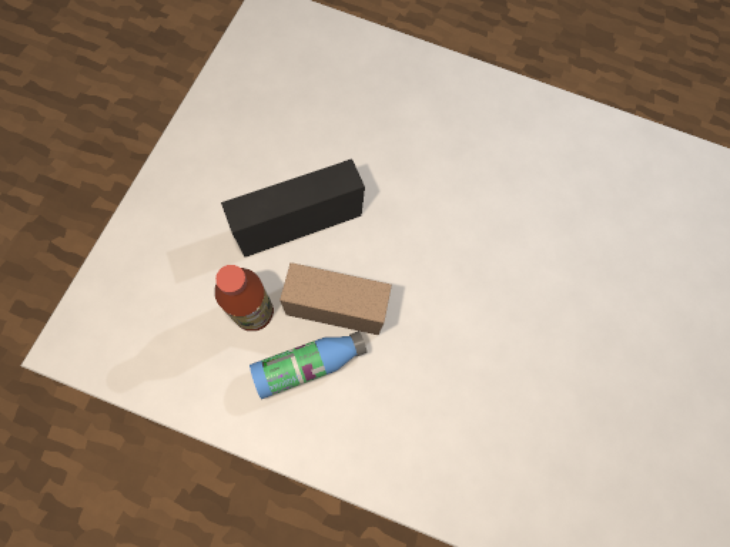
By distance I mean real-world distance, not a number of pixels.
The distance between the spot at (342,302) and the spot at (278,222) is 133 millimeters.
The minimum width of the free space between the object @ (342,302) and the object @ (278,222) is 57 millimeters.
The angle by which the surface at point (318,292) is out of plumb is 90°.
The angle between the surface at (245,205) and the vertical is 90°.
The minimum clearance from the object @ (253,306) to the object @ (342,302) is 17 millimeters.
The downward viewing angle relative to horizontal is 72°.
